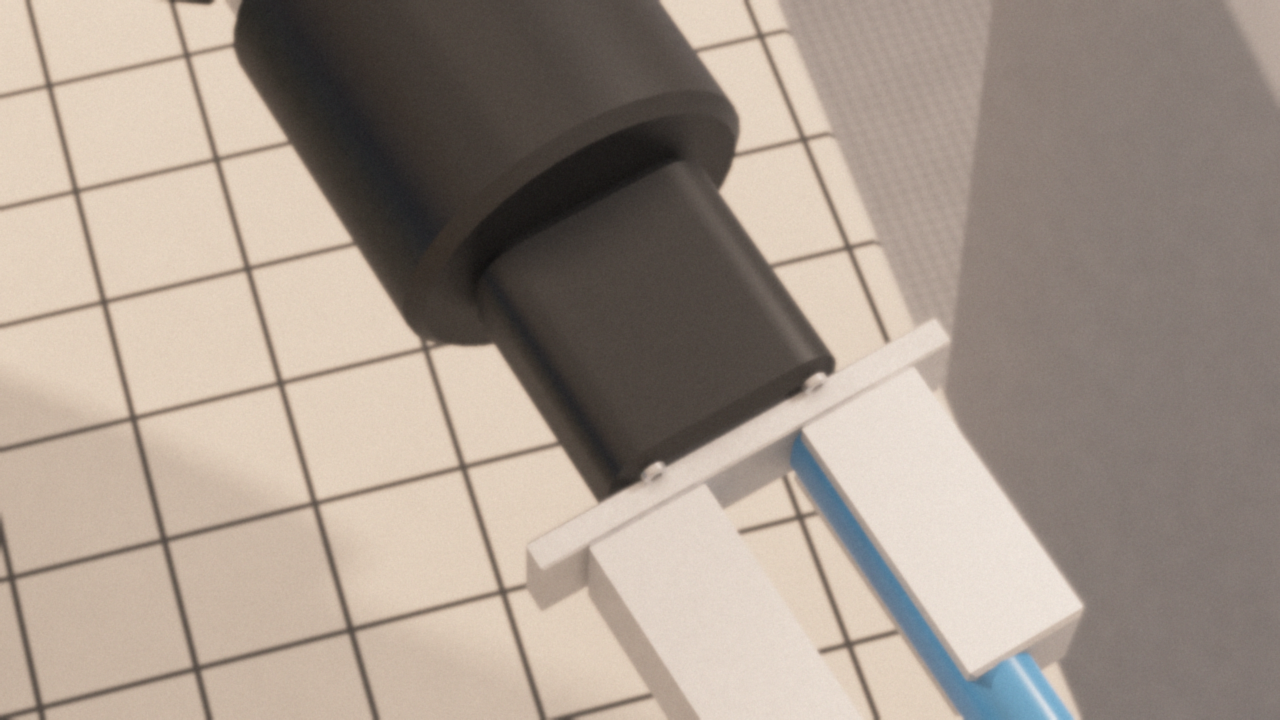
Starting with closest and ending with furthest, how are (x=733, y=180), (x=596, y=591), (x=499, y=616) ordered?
(x=596, y=591), (x=499, y=616), (x=733, y=180)

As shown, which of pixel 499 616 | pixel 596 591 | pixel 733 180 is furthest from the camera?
pixel 733 180

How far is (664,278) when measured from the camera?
61.8 centimetres

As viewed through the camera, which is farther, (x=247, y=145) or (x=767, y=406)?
(x=247, y=145)

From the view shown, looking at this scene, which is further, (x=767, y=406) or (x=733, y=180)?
(x=733, y=180)

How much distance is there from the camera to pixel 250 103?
36.66 inches

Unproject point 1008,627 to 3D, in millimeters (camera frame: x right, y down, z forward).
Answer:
(64, 47, 596)

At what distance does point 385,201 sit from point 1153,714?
986mm

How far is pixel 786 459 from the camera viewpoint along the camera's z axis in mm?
623

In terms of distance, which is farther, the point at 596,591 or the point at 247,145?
the point at 247,145

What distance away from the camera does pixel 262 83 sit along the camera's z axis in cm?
64.6

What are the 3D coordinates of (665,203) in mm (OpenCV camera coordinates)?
(5, -29, 625)

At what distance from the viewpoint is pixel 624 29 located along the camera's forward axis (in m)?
0.62

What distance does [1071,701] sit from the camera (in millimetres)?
823

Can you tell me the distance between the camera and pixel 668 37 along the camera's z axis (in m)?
0.63

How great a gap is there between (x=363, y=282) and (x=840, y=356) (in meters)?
0.13

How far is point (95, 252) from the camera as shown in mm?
902

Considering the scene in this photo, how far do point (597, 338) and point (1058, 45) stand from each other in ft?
2.85

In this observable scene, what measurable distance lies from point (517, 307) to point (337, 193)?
0.143 ft

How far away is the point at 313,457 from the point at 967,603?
0.30 m

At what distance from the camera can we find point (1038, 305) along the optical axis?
1.57 metres

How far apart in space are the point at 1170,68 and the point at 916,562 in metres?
0.75

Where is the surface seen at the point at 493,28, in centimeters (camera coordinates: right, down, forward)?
(-2.6, -6.0, 61.5)
